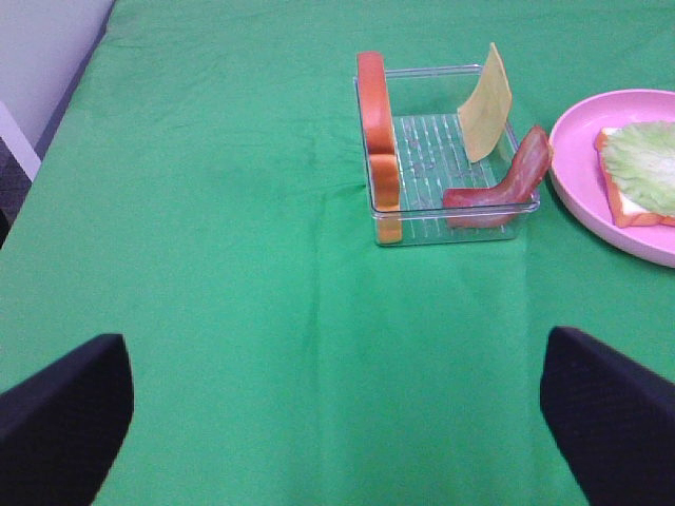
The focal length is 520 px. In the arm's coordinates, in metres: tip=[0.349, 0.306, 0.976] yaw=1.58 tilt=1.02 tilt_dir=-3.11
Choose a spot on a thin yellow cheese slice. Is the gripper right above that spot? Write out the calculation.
Thin yellow cheese slice: pixel (483, 113)
Spot straight below the gripper: below the picture
Error right in the picture ~ 0.137 m
Error up in the picture ~ 0.340 m
Picture right, in the arm's axes = (cos(yaw), sin(yaw)) = (cos(1.58), sin(1.58)) = (-0.009, 1.000)
Picture up, in the arm's axes = (-sin(yaw), cos(yaw)) = (-1.000, -0.009)
Move = error right * picture right + error up * picture up = 0.137 * (-0.009, 1.000) + 0.340 * (-1.000, -0.009) = (-0.341, 0.134) m
New position = tip + move = (0.349, 0.306) + (-0.341, 0.134) = (0.008, 0.440) m
Distance to move = sqrt((-0.341)**2 + 0.134**2) = 0.366 m
Lined up (within 0.02 m)? 0.366 >= 0.02, so no
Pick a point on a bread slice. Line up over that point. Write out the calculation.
Bread slice: pixel (627, 213)
Spot straight below the gripper: below the picture
Error right in the picture ~ 0.236 m
Error up in the picture ~ 0.224 m
Picture right, in the arm's axes = (cos(yaw), sin(yaw)) = (cos(1.58), sin(1.58)) = (-0.009, 1.000)
Picture up, in the arm's axes = (-sin(yaw), cos(yaw)) = (-1.000, -0.009)
Move = error right * picture right + error up * picture up = 0.236 * (-0.009, 1.000) + 0.224 * (-1.000, -0.009) = (-0.226, 0.234) m
New position = tip + move = (0.349, 0.306) + (-0.226, 0.234) = (0.123, 0.540) m
Distance to move = sqrt((-0.226)**2 + 0.234**2) = 0.325 m
Lined up to begin with (within 0.02 m)? 0.325 >= 0.02, so no
